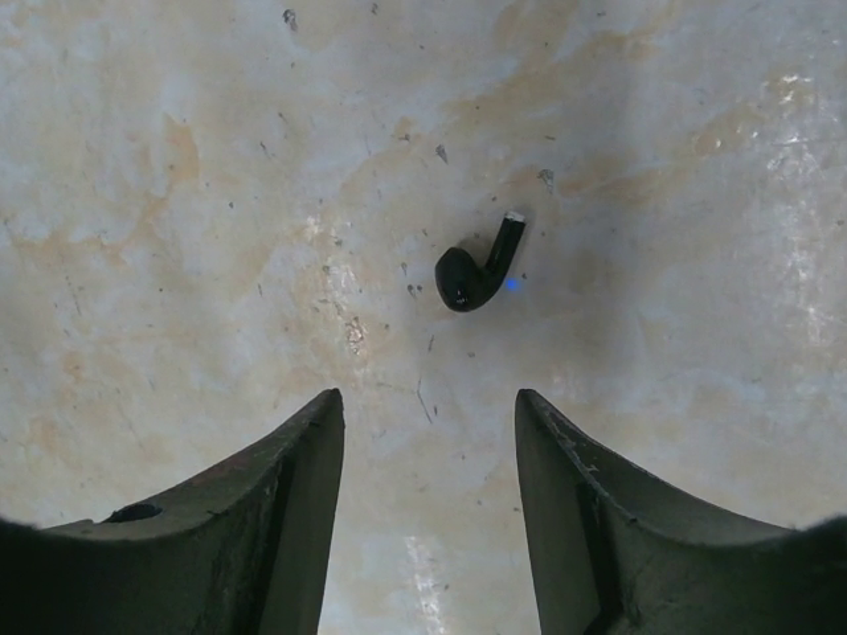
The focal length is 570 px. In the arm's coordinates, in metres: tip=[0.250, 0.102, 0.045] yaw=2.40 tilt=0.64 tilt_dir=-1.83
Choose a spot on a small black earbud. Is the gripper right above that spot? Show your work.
Small black earbud: pixel (470, 283)
Where the gripper would land: (464, 358)
Gap right in the image ≈ 0.003 m
Gap up in the image ≈ 0.026 m
Image right, in the arm's axes = (cos(yaw), sin(yaw)) = (cos(2.40), sin(2.40)) = (-0.737, 0.675)
Image up, in the arm's axes = (-sin(yaw), cos(yaw)) = (-0.675, -0.737)
Move = gap right · image right + gap up · image up = 0.003 · (-0.737, 0.675) + 0.026 · (-0.675, -0.737) = (-0.020, -0.017) m
Target = tip + move = (0.250, 0.102) + (-0.020, -0.017) = (0.230, 0.085) m
Distance to move = √((-0.020)² + (-0.017)²) = 0.026 m
Lined up (within 0.02 m)? 0.026 ≥ 0.02, so no
